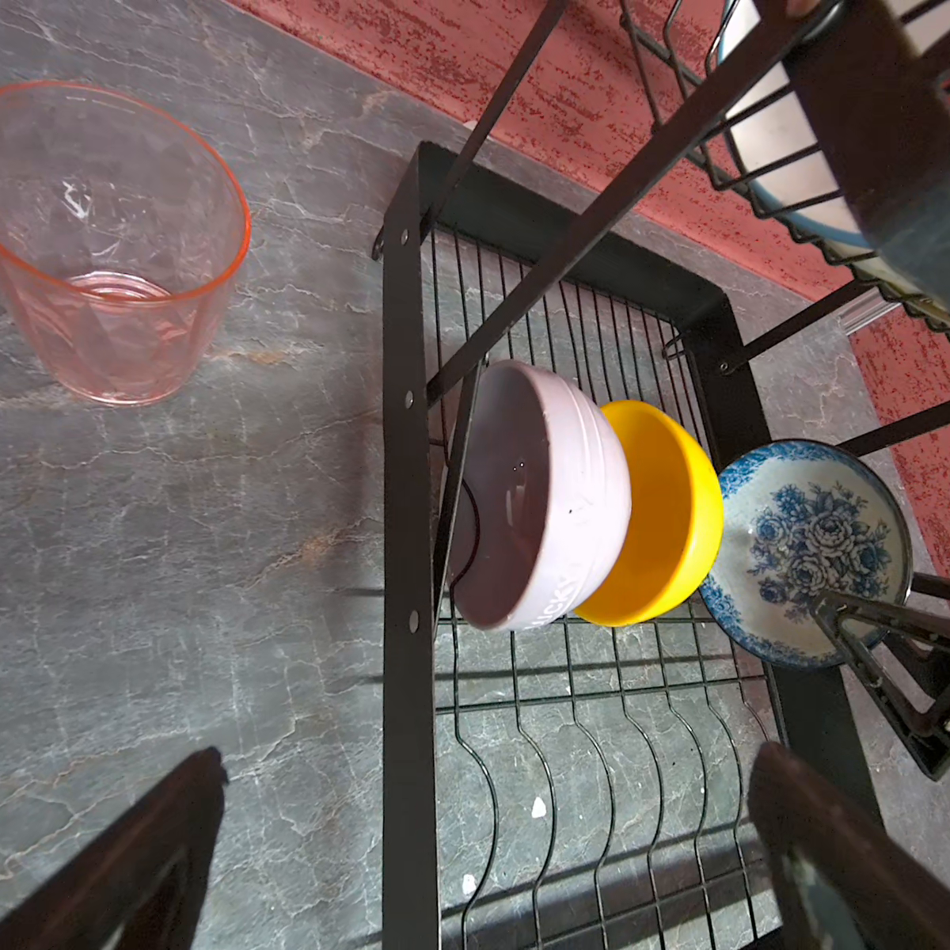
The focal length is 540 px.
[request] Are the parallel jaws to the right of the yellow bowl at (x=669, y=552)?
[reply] no
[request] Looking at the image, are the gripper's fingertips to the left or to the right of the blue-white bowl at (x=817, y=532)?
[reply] left
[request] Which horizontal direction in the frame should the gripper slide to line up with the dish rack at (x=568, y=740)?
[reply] right
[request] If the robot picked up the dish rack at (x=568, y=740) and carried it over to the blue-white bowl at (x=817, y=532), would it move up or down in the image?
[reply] up
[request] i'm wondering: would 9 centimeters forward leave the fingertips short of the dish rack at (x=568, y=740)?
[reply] yes
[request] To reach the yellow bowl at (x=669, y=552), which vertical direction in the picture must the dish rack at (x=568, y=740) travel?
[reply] up
